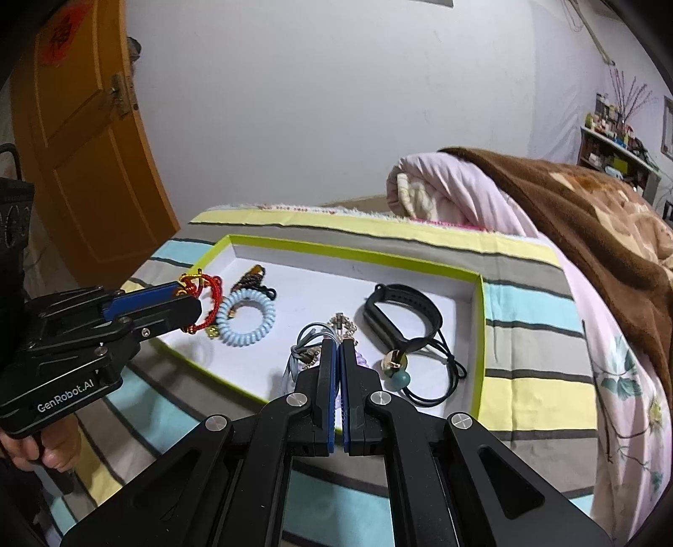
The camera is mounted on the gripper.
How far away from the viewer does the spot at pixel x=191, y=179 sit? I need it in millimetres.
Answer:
The spot at pixel x=191, y=179 sits about 1090 millimetres away.
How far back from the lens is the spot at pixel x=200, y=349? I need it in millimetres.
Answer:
Approximately 207 millimetres.
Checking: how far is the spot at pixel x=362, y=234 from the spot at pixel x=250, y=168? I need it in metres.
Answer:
Approximately 1.036 metres.
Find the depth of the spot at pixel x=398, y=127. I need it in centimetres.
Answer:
Looks like 105.5 centimetres.
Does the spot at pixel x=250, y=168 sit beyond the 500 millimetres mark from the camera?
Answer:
yes
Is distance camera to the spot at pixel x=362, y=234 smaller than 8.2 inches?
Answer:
no
